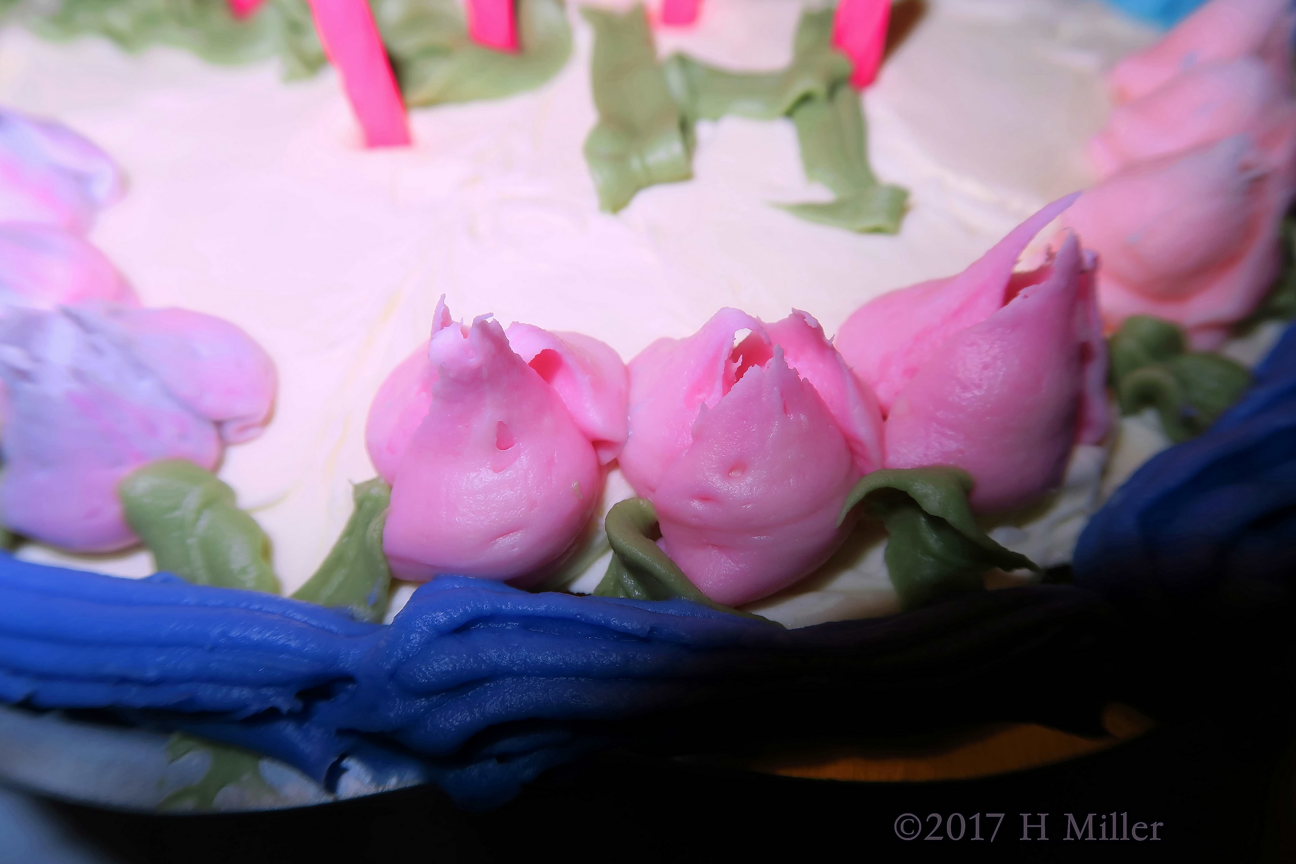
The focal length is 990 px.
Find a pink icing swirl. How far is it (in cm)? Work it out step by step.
Pixel: (990, 367)
Edge pixels: (902, 465), (1089, 255)
Span in pixels = sqrt((1089 - 902)^2 + (465 - 255)^2) = 281 px
Actual span ≈ 3.2 cm
Distance = focal length * actual span / span in pixels = 990 * 3.2 / 281 = 11.3 cm
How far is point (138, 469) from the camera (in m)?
0.12
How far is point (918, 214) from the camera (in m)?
0.15
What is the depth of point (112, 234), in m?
0.14
